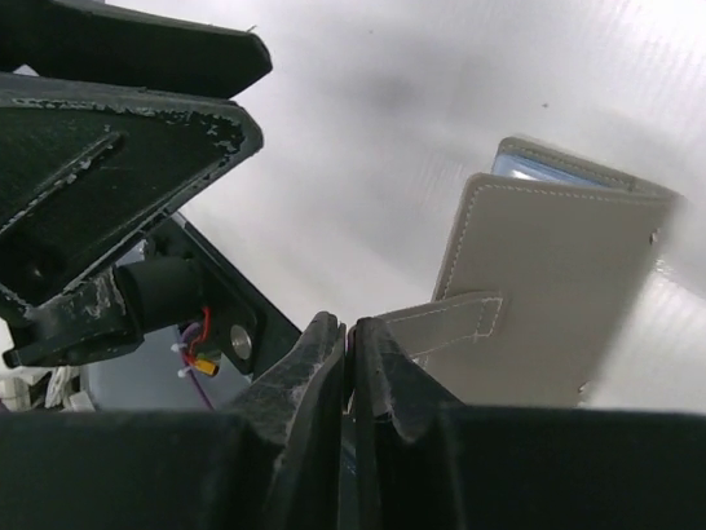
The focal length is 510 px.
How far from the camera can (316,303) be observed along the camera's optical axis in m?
0.356

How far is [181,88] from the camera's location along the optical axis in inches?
7.72

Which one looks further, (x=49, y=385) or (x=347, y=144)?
(x=49, y=385)

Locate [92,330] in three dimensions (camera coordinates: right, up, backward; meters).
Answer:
(-0.189, -0.047, -0.368)

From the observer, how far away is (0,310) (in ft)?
0.466

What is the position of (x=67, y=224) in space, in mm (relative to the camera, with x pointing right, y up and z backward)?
(-81, 12, -144)

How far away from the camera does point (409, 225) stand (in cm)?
28.1

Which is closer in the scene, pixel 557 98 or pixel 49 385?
pixel 557 98

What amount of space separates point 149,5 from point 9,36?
30.2 centimetres

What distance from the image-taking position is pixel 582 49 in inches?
7.78

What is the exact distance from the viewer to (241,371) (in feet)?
1.471

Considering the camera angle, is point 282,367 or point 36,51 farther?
point 36,51

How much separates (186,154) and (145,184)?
0.015m

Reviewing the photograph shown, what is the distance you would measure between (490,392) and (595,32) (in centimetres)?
14.6

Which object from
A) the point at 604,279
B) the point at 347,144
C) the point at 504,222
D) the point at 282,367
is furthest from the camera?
the point at 347,144

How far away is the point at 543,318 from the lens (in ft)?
0.617

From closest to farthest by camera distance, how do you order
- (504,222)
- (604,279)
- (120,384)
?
(504,222)
(604,279)
(120,384)

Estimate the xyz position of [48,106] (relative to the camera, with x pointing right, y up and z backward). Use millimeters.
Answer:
(-76, 39, -126)

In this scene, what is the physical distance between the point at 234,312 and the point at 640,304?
0.314 m

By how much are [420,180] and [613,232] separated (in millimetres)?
111

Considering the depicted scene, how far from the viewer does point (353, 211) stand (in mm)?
310

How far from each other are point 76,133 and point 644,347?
0.707 feet

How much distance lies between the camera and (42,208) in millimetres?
140
